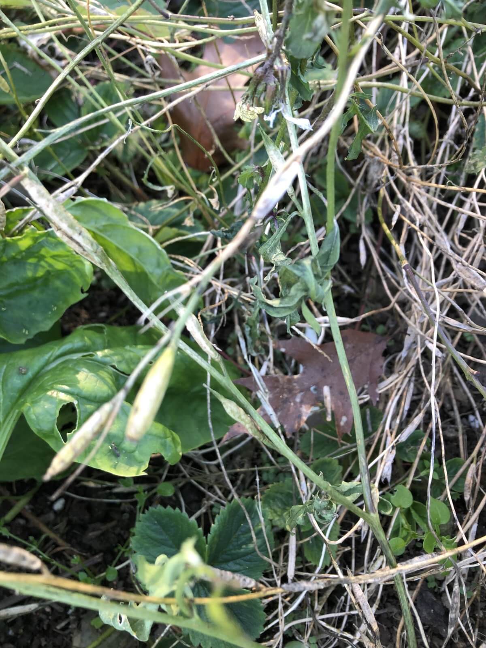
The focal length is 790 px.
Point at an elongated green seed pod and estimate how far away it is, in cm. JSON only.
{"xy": [150, 396], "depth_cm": 32.8}
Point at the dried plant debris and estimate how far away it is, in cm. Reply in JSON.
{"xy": [321, 380], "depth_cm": 53.3}
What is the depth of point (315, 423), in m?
0.57
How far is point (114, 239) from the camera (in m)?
0.55
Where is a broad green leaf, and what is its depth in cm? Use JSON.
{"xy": [128, 249], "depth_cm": 55.2}
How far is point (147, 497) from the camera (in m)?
0.57
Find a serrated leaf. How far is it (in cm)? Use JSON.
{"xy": [238, 540], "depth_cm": 51.6}
